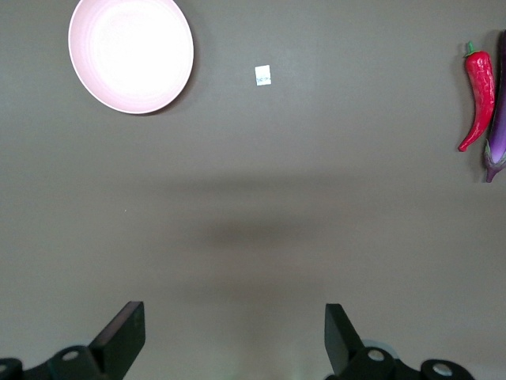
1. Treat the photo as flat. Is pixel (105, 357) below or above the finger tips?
below
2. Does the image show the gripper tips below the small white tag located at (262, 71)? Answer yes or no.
yes
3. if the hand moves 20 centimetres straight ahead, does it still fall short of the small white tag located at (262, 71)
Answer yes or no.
yes
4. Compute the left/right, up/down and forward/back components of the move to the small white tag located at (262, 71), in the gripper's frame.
0.022 metres right, 0.234 metres up and 0.368 metres forward
